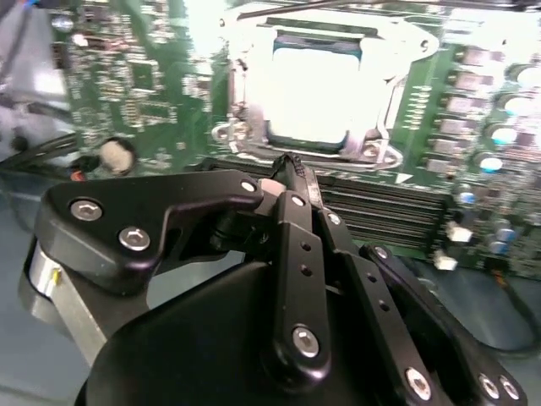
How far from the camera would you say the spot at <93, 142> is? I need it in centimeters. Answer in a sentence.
From the viewpoint of this photo, the spot at <93, 142> is 21.2 cm away.

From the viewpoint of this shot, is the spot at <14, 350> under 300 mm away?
Yes

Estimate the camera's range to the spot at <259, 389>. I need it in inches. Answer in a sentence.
Along the camera's viewing axis, the spot at <259, 389> is 2.4 in out.

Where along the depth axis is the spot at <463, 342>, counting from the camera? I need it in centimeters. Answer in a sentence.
From the viewpoint of this photo, the spot at <463, 342> is 9.0 cm away.

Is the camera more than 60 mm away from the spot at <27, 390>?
Yes

